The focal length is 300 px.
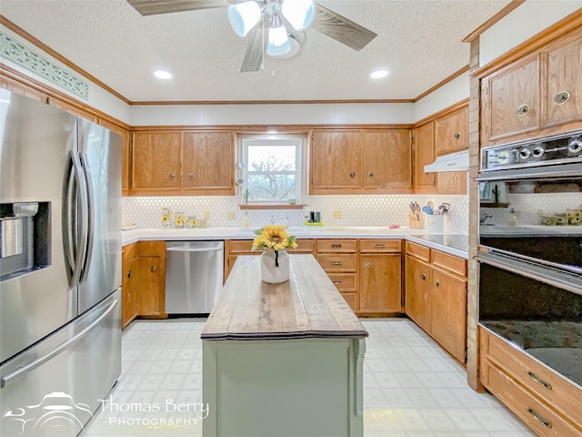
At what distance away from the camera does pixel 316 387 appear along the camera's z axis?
120 cm

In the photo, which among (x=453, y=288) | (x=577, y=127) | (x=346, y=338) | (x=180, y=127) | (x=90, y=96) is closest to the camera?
(x=346, y=338)

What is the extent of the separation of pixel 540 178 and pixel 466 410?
1480 millimetres

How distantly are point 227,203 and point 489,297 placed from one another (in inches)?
117

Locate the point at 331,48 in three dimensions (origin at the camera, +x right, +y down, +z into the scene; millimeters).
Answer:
(315, -1321, 2373)

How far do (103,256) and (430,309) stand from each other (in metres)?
2.70

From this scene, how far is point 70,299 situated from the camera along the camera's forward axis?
63.1 inches

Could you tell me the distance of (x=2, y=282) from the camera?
4.01 ft

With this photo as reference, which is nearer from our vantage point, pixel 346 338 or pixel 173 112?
pixel 346 338

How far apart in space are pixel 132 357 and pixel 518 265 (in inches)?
114

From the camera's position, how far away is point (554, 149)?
4.91 feet

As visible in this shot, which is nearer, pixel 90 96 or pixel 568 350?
pixel 568 350

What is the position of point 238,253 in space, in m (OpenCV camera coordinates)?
(-0.58, 0.39, 3.35)

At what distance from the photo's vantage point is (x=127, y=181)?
367cm

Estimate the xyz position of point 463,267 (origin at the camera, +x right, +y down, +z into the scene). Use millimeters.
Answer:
(1299, 367, 2297)

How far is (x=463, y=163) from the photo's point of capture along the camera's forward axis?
2512mm

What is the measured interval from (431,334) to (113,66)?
12.2ft

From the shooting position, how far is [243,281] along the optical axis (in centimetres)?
176

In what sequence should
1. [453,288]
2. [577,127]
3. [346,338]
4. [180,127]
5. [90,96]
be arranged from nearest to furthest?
[346,338]
[577,127]
[453,288]
[90,96]
[180,127]

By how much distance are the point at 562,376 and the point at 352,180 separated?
2.64 metres

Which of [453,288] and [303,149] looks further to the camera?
[303,149]

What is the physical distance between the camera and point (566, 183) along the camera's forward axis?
142 centimetres

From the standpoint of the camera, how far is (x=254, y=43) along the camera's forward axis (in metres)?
1.86
